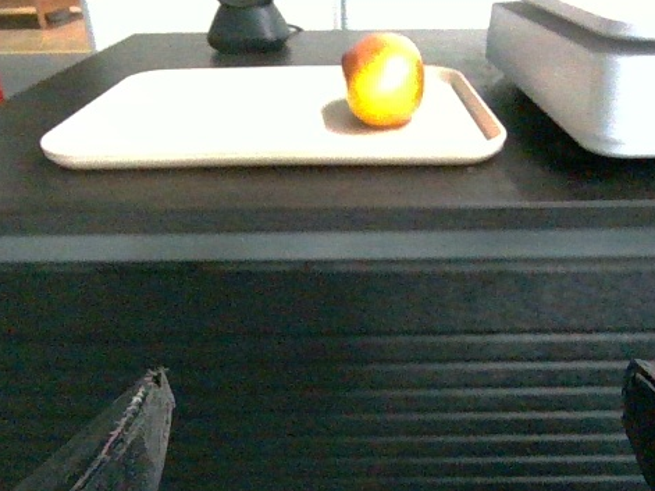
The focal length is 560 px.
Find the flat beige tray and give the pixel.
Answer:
(207, 121)

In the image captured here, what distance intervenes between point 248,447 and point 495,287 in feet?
0.656

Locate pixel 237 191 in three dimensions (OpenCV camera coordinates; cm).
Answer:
(-5.3, -3.2, 33.4)

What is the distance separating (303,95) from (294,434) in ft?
0.944

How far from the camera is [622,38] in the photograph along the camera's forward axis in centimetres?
29.3

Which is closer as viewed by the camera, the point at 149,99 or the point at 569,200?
the point at 569,200

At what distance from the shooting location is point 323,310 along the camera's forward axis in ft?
1.105

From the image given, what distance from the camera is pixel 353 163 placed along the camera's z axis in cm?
35.9

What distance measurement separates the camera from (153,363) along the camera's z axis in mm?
358

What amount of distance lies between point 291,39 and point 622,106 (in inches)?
21.41

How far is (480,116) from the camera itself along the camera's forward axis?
0.422m

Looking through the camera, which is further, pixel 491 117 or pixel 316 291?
pixel 491 117

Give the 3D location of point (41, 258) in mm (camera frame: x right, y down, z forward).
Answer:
(-169, 8, 335)

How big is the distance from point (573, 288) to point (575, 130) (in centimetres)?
9.6

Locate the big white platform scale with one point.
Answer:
(637,60)

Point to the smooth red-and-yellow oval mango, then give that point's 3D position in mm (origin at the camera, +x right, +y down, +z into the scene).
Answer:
(383, 79), at (39, -115, 392)

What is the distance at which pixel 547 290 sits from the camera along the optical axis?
0.325m

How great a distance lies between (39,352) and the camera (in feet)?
1.189

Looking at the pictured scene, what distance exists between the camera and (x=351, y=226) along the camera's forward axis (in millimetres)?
315

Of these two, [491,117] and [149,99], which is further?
[149,99]
